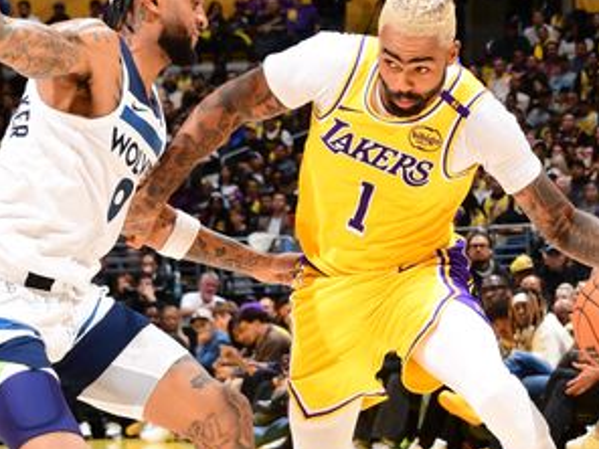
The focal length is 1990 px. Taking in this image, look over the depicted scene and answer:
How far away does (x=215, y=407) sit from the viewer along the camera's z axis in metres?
5.62

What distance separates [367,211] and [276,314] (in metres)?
12.4

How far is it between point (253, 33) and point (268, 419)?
1293 centimetres

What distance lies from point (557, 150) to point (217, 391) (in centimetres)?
1755

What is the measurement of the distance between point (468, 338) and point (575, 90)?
19.8 metres

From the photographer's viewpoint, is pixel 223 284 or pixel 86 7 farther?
pixel 86 7

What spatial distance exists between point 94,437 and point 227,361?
1749 mm

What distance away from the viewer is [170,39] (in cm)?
552

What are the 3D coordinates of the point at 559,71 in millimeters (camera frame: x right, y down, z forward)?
(3380, -1991, 25788)

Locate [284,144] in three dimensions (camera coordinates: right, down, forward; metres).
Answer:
(-0.19, -1.04, 25.92)

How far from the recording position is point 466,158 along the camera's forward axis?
5794 mm

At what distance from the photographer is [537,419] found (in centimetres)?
565

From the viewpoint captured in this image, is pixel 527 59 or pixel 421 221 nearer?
pixel 421 221

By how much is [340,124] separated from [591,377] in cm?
695

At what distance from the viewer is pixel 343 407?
19.4 feet

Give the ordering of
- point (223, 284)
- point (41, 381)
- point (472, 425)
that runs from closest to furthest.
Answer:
point (41, 381)
point (472, 425)
point (223, 284)

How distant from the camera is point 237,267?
6.26 m

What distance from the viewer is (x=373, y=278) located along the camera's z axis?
5929 millimetres

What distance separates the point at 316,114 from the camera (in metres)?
5.83

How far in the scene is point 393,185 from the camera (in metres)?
5.79

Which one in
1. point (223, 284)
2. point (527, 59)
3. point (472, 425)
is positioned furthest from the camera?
point (527, 59)

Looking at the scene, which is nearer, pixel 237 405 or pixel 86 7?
pixel 237 405

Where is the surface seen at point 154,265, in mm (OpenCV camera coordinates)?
(-1548, 446, 21580)
